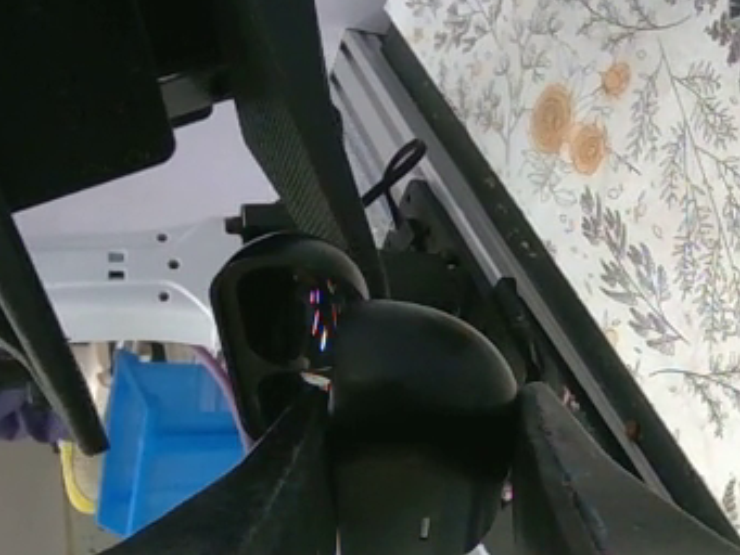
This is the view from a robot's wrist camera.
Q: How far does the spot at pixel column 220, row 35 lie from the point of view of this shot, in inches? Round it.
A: 7
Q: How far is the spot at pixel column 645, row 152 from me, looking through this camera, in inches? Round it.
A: 18
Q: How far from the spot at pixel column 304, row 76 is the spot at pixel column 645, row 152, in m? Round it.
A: 0.33
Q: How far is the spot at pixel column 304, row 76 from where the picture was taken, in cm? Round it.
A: 16
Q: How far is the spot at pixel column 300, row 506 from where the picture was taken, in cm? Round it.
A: 9
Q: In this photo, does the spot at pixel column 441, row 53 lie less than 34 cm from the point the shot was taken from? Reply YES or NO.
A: NO
